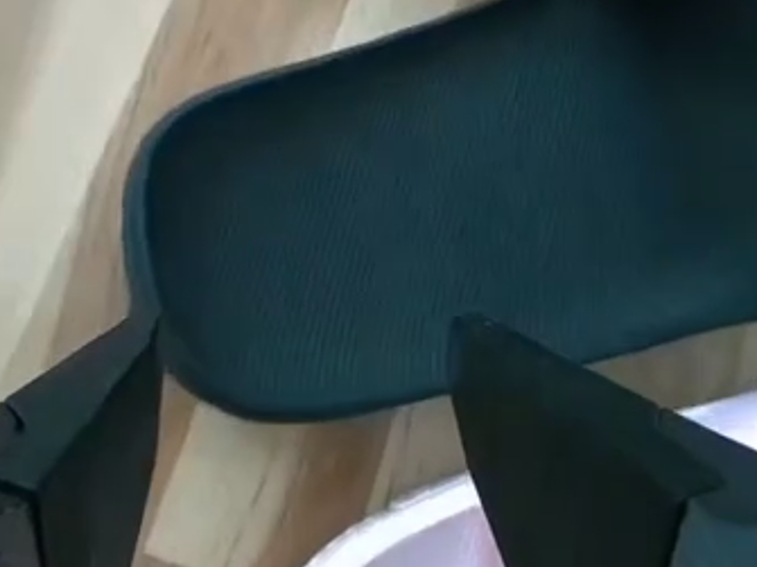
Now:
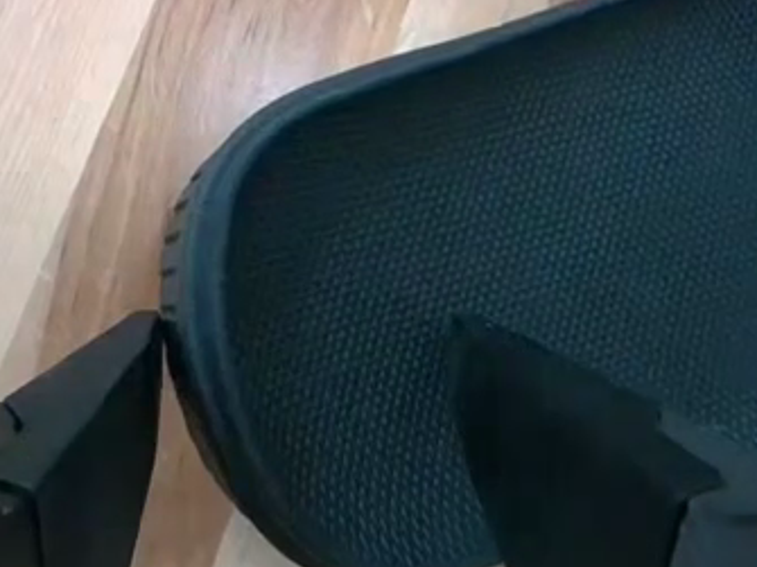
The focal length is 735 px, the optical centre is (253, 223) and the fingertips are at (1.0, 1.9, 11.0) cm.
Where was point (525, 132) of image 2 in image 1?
[380, 119]
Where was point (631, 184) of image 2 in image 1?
[468, 152]
